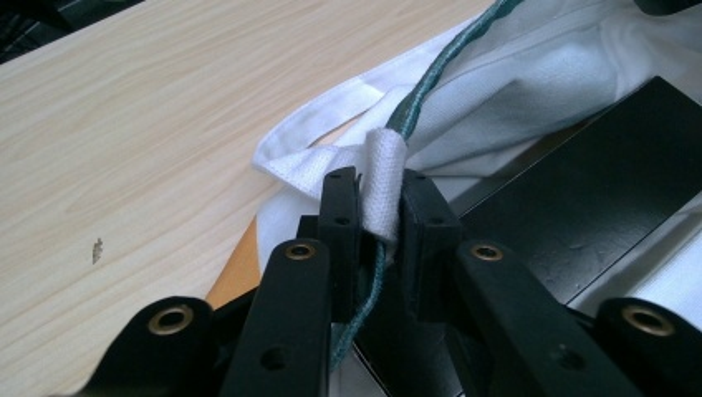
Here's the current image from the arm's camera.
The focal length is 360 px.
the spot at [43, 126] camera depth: 26.3 cm
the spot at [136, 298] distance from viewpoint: 19.8 cm
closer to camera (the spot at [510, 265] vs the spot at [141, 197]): the spot at [510, 265]
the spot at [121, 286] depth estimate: 20.2 cm
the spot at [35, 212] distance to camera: 22.9 cm
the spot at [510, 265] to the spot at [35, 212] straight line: 28.2 cm
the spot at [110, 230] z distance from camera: 21.9 cm
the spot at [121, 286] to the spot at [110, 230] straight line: 3.9 cm
